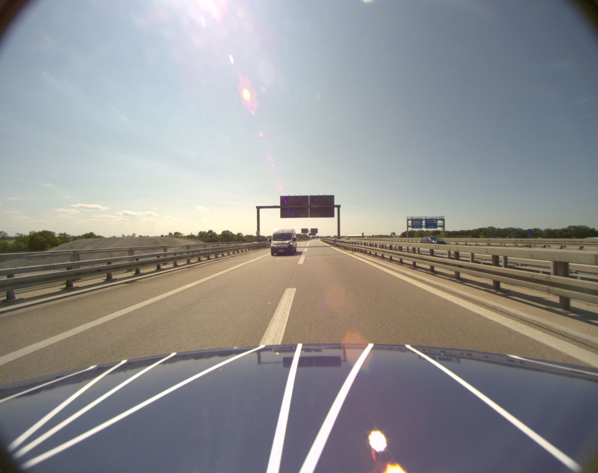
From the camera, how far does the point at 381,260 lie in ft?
42.2

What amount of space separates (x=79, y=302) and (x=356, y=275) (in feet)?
30.3

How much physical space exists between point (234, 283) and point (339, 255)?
1176 centimetres

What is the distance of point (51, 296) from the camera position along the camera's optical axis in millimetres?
6368

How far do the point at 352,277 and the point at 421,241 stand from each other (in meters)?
24.2

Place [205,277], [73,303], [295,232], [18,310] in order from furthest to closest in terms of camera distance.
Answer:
[295,232], [205,277], [73,303], [18,310]

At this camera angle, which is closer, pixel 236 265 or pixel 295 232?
pixel 236 265

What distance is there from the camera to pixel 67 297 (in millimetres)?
6346

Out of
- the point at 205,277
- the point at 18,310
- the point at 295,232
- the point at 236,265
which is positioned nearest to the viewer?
the point at 18,310

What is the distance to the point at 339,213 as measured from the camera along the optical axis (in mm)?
37734

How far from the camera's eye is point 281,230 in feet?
65.1

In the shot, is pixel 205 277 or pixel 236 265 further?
pixel 236 265

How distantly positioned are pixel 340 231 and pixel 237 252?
2053cm

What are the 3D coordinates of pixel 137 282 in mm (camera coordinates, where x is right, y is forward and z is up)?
(-6561, 8465, -1762)

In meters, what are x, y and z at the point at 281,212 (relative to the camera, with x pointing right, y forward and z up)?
(-3.54, 39.00, 4.83)

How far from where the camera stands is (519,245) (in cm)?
2243

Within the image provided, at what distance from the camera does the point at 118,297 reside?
646 centimetres

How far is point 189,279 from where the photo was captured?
9.09 meters

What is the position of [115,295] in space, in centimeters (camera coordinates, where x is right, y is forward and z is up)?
(-595, 675, -181)

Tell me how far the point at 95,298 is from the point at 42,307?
1.04m

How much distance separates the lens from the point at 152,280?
360 inches

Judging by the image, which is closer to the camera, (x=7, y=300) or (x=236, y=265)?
(x=7, y=300)

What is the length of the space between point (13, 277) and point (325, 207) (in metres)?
35.1
